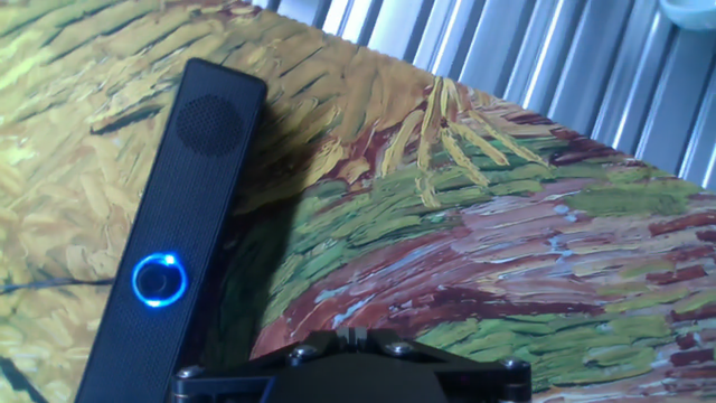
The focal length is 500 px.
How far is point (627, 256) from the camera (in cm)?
41.1
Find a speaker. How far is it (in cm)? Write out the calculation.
Pixel: (172, 250)
Endpoints: (132, 228), (216, 256)
Size in pixels = √((216 - 132)² + (256 - 228)²) = 89 px
Physical size ≈ 6.1 cm
Distance from the camera = focal length · physical size / size in pixels = 500 · 6.1 / 89 = 34.3 cm
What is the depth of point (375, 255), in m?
0.409
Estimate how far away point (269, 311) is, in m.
0.408
